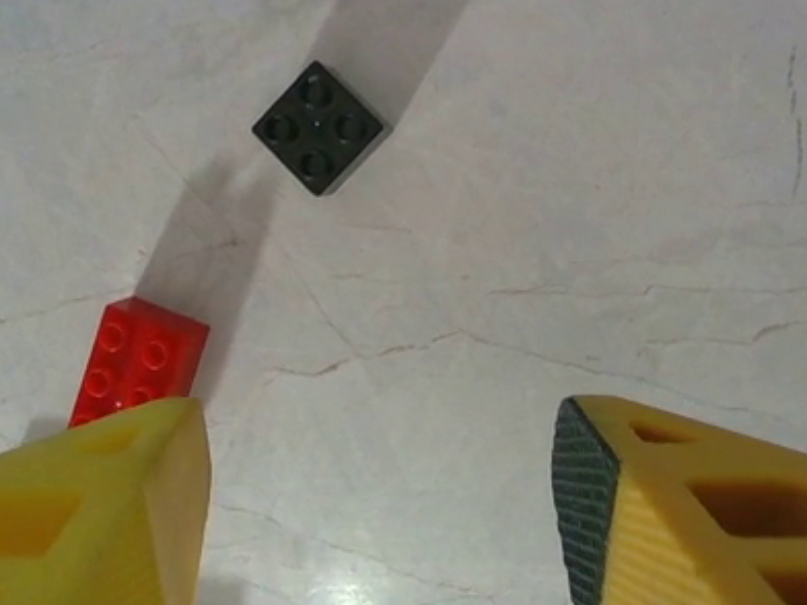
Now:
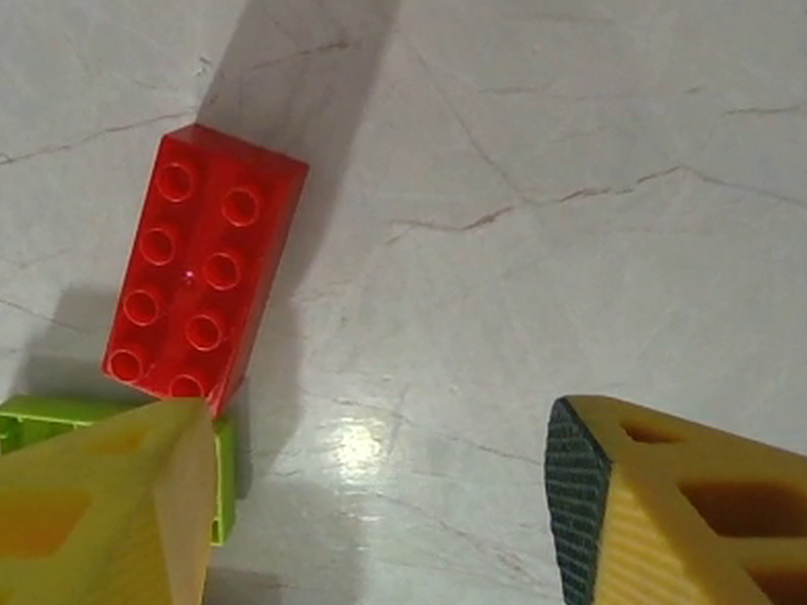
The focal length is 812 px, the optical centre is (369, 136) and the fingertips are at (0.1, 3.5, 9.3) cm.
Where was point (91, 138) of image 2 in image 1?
[60, 306]
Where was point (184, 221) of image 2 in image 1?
[116, 365]
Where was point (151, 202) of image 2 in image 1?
[95, 352]
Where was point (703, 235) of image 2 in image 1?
[478, 380]
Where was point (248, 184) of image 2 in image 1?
[160, 339]
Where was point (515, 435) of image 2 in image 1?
[356, 534]
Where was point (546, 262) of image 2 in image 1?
[373, 399]
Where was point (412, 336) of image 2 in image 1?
[281, 456]
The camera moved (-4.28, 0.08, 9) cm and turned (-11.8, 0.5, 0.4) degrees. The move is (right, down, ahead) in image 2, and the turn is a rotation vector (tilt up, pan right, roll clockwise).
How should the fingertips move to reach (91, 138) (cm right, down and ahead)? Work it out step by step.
Match in image 1: (60, 306)
Lens distortion: small
Without the rotation = (60, 306) rotated by (11.8, -0.5, -0.4) degrees = (59, 139)
Shift in x = 59 − 91 = -32 px
Pixels from centre = 59 − 369 = -310 px
Depth = (focal length × move right − pixels from centre × move ahead) / shift = (812 × (-4.28) − (-310) × 9) / (-32) = (-3475.36 − (-2790)) / (-32) = -685.36 / (-32) = 21.4 cm
Right of the camera = (x − centre x) × depth / focal length = (91 − 369) × 21.4 / 812 = -7.3 cm
Down from the camera = (y − centre y) × depth / focal length = (138 − 136) × 21.4 / 812 = 0.1 cm
Offset = (right, down, depth) − fingertips = (-7.3, 0.1, 21.4) − (0.1, 3.5, 9.3) = (-7.4, -3.4, 12.1) cm
Is that point where the fingertips would close? no
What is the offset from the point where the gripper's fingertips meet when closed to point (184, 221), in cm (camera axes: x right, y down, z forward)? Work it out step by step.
Match in image 1: (116, 365)
Lens distortion: small
Without the rotation = (116, 365) rotated by (11.8, -0.5, -0.4) degrees = (118, 194)
Shift in x = 118 − 184 = -66 px
Pixels from centre = 118 − 369 = -251 px
Depth = (focal length × move right − pixels from centre × move ahead) / shift = (812 × (-4.28) − (-251) × 9) / (-66) = (-3475.36 − (-2259)) / (-66) = -1216.36 / (-66) = 18.4 cm
Right of the camera = (x − centre x) × depth / focal length = (184 − 369) × 18.4 / 812 = -4.2 cm
Down from the camera = (y − centre y) × depth / focal length = (221 − 136) × 18.4 / 812 = 1.9 cm
Offset = (right, down, depth) − fingertips = (-4.2, 1.9, 18.4) − (0.1, 3.5, 9.3) = (-4.3, -1.6, 9.1) cm
Is that point where the fingertips would close? no
